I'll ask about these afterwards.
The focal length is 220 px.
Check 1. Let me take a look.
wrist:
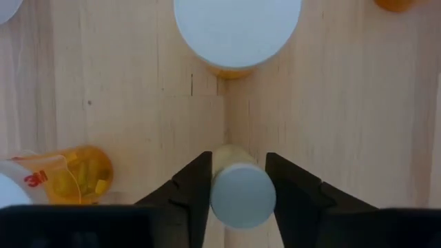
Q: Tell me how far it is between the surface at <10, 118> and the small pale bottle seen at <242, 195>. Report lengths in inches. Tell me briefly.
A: ~6.8 in
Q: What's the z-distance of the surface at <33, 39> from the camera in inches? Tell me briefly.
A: Maybe 5.9 in.
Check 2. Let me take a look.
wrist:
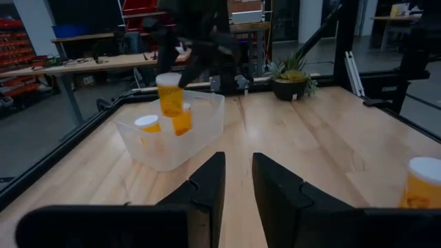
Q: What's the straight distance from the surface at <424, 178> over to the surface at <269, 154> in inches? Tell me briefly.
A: approx 8.7 in
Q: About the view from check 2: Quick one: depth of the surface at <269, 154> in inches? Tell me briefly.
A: Roughly 16.4 in from the viewpoint.
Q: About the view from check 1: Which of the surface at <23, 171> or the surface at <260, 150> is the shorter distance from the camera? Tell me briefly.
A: The surface at <23, 171> is in front.
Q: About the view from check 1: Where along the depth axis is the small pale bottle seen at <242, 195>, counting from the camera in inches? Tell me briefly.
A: Close to 3.3 in.
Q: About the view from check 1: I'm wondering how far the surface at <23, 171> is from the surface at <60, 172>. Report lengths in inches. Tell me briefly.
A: Somewhere around 0.8 in.
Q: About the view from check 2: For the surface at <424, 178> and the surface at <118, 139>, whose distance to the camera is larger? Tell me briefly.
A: The surface at <118, 139> is further.
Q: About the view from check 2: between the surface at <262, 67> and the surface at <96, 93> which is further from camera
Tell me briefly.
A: That's the surface at <96, 93>.
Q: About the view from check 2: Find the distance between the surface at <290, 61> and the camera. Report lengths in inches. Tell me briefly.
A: Maybe 26.0 in.
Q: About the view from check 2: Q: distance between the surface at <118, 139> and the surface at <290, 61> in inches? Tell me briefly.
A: approx 20.3 in
